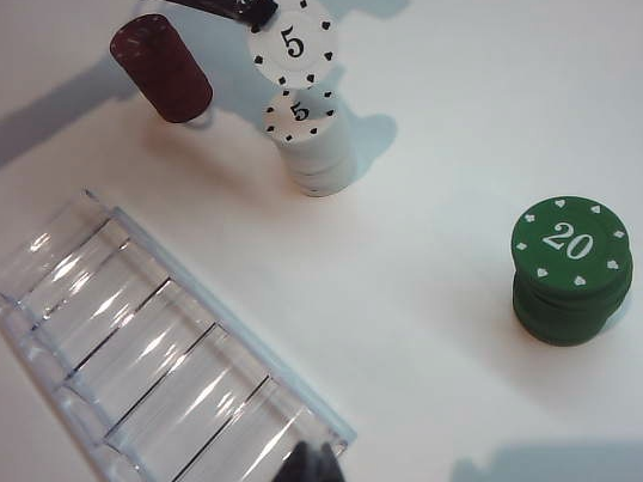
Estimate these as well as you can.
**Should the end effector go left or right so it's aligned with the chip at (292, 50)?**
left

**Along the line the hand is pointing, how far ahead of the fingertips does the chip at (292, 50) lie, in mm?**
185 mm

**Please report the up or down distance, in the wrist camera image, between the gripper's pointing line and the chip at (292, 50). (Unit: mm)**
up by 24 mm

